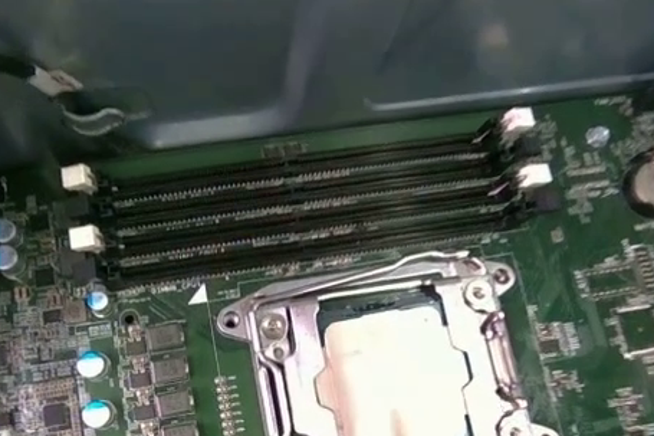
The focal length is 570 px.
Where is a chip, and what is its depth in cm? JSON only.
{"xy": [166, 335], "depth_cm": 17.7}
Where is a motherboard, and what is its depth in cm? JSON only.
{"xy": [444, 324], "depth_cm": 18.5}
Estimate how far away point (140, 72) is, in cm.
16.0
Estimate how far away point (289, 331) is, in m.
0.18
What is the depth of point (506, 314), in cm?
19.3
